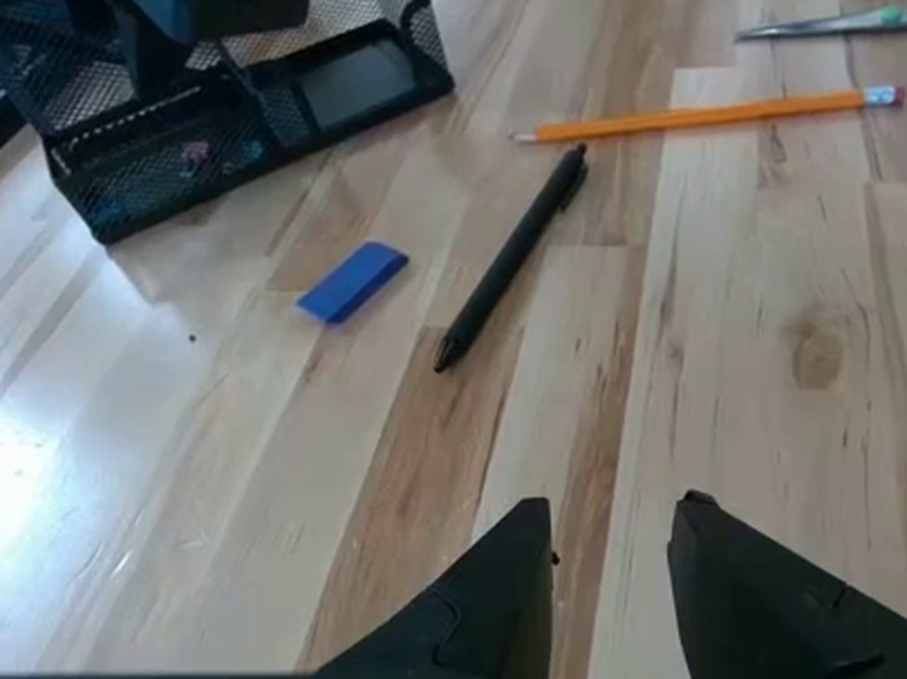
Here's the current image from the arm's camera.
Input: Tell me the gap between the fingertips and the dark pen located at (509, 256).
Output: roughly 213 mm
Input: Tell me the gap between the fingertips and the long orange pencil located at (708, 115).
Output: roughly 292 mm
